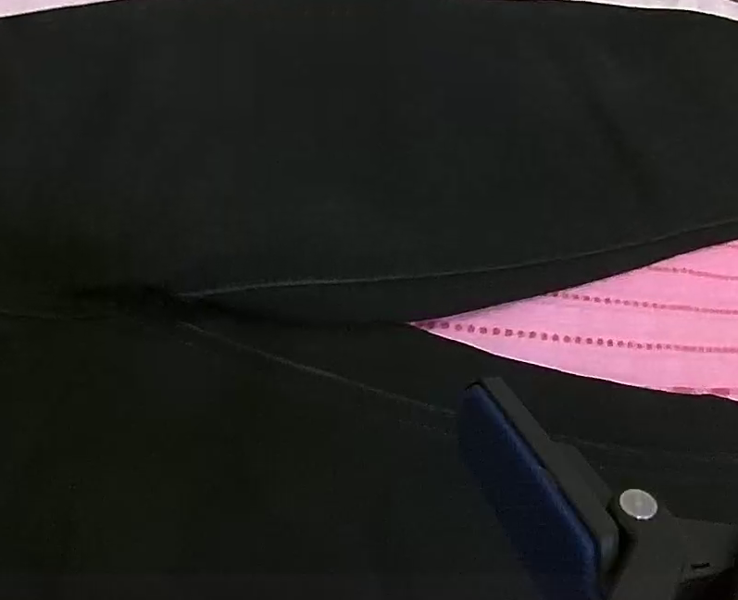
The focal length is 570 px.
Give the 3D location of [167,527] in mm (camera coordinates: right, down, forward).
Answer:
(-60, 76, 166)

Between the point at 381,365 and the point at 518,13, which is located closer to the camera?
the point at 381,365

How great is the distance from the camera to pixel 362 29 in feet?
0.94

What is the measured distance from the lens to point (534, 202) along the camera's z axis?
9.89 inches

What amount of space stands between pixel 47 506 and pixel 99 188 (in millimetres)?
130

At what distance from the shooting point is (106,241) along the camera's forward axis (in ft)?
0.66

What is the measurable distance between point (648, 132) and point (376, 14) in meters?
0.17

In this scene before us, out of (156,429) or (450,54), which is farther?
(450,54)

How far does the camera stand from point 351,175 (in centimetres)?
23.8

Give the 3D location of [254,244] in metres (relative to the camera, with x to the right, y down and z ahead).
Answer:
(-0.043, -0.021, 0.210)

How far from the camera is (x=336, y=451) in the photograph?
0.18 meters

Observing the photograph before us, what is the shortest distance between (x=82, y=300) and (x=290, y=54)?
0.16 m

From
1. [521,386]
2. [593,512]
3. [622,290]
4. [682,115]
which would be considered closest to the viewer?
[593,512]

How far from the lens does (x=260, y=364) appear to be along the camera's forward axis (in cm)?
18.6

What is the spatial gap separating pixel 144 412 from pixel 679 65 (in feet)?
1.24

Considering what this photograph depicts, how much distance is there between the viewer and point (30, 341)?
181 millimetres

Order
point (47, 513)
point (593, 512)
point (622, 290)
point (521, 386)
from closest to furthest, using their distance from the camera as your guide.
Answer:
point (593, 512)
point (47, 513)
point (521, 386)
point (622, 290)

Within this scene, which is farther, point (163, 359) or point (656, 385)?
point (656, 385)

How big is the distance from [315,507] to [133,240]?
0.12 m

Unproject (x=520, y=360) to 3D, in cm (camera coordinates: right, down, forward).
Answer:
(6.2, 2.5, 22.5)

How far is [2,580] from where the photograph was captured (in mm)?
148

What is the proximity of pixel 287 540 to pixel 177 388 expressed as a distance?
0.06m

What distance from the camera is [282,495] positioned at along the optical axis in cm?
17.4
